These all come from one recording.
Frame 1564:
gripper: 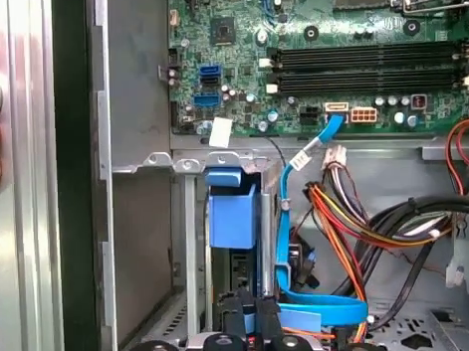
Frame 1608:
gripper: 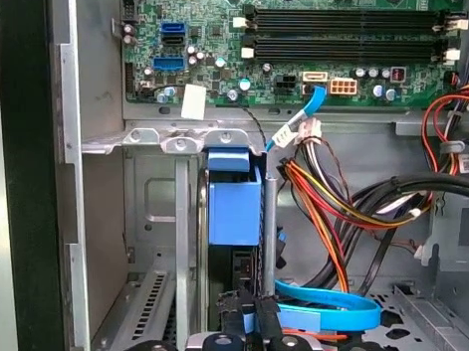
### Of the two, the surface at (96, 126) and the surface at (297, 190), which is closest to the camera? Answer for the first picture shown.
The surface at (96, 126) is closer to the camera.

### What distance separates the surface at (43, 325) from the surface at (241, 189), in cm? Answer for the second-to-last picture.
Around 33.2 centimeters.

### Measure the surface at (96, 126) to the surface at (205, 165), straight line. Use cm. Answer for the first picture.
Best guess: 5.8 centimeters.

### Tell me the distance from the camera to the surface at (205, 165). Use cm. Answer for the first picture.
The surface at (205, 165) sits about 19.4 centimeters away.

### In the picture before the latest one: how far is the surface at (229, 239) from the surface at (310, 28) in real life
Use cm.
20.0 centimeters or so.

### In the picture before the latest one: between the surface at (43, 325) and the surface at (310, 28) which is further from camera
Farther: the surface at (43, 325)

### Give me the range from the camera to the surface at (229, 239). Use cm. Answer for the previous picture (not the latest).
About 19.6 centimeters.

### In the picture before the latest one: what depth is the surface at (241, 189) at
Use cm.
Close to 19.8 centimeters.

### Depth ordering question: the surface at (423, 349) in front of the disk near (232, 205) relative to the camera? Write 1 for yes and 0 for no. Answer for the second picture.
0

